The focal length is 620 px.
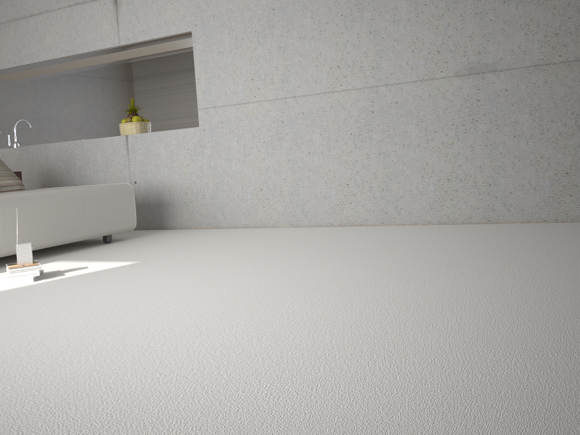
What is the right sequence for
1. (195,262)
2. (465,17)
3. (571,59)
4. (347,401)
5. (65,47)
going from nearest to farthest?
(347,401) < (195,262) < (571,59) < (465,17) < (65,47)

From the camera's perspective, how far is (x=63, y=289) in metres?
3.52

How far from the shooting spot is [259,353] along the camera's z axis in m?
2.10

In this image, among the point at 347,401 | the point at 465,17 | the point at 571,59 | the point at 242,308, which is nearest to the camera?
the point at 347,401

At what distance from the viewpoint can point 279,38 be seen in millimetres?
5533

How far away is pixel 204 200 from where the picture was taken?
613 centimetres

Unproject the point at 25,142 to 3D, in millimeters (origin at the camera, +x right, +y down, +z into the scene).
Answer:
(-4069, -1157, 9379)

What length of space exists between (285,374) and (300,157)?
3.83m

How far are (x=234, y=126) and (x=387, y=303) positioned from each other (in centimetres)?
358

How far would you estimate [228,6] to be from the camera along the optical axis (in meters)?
5.73

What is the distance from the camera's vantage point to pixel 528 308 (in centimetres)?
239

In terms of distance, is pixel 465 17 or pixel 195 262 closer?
pixel 195 262

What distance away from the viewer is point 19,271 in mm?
3818

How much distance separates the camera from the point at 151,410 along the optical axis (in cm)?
169

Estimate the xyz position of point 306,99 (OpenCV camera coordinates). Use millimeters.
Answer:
(145, -1061, 5487)

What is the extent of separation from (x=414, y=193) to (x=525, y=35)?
151 cm

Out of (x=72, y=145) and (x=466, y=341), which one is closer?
(x=466, y=341)

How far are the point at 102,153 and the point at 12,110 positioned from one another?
341cm

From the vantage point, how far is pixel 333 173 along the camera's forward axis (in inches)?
215

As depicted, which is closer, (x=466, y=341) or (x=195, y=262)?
(x=466, y=341)

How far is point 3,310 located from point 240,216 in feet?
10.0

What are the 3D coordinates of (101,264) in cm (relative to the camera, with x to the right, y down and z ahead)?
(-132, 32, 435)

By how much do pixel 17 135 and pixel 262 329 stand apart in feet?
26.7
